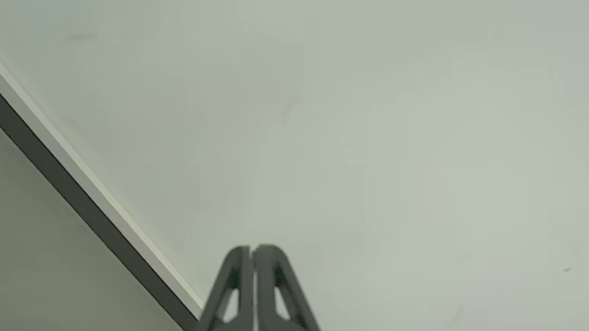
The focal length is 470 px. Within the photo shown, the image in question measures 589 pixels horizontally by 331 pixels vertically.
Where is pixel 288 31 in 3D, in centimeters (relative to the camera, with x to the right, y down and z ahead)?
(-0.8, -15.6, 57.1)

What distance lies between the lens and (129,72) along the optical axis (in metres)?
0.602

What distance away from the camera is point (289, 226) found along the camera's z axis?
698mm

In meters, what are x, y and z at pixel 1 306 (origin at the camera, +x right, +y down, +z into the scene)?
(-0.357, 0.170, 0.518)

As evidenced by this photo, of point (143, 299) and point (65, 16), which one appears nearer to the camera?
point (65, 16)

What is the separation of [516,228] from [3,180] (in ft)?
2.352

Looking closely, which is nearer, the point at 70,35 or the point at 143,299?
the point at 70,35

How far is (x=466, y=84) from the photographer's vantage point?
0.591m

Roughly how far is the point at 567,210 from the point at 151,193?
22.85 inches

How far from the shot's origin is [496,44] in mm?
569

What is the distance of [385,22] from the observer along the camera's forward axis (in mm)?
563

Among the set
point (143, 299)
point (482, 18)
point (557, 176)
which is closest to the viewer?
point (482, 18)

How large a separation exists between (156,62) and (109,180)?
0.202 metres

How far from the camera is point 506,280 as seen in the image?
0.717 metres

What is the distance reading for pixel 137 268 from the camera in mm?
752

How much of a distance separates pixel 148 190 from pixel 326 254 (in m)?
0.288

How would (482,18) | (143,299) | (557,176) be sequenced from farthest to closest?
(143,299), (557,176), (482,18)

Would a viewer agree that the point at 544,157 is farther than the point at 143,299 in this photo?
No

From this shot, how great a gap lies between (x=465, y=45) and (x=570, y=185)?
0.794ft

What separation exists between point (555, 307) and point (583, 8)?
0.439m

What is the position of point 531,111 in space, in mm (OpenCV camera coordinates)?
(283, -63, 601)

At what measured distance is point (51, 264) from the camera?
2.022 ft

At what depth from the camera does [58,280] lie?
0.616 m
